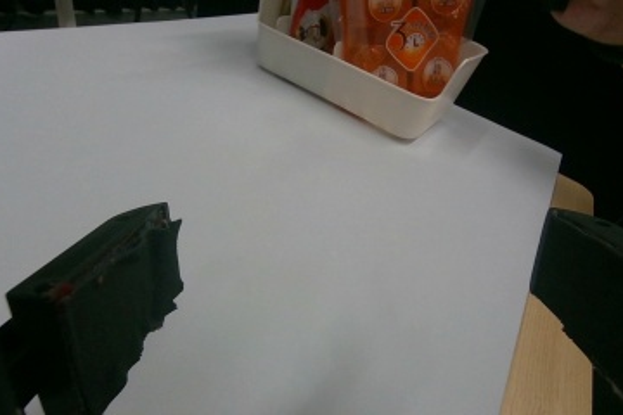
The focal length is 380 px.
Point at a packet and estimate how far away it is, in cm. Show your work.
Pixel: (404, 33)
Endpoints: (343, 49), (459, 49)
Span in the image = 459 − 343 = 116 px
True span ≈ 11.3 cm
Distance = focal length × true span ÷ span in the image = 380 × 11.3 ÷ 116 = 37.0 cm
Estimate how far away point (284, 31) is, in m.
0.41
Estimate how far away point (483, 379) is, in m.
0.20
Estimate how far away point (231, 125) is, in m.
0.33
